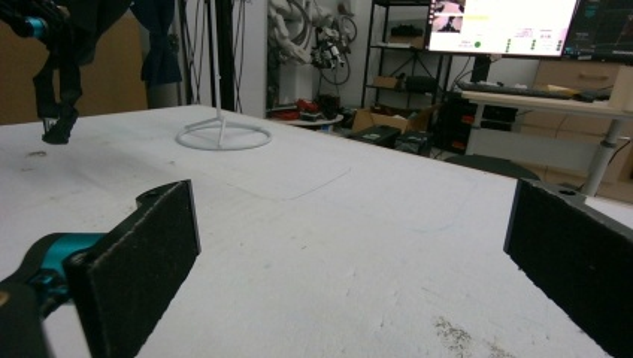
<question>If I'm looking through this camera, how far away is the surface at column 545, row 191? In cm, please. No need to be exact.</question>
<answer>8 cm</answer>
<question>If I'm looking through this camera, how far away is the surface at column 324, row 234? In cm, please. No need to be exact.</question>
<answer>25 cm</answer>
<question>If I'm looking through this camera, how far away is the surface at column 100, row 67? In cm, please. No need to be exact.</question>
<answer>167 cm</answer>
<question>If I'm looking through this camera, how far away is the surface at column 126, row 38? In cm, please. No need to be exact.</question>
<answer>171 cm</answer>
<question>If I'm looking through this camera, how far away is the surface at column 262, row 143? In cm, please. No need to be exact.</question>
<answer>46 cm</answer>
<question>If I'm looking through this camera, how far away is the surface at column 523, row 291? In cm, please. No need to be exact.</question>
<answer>20 cm</answer>
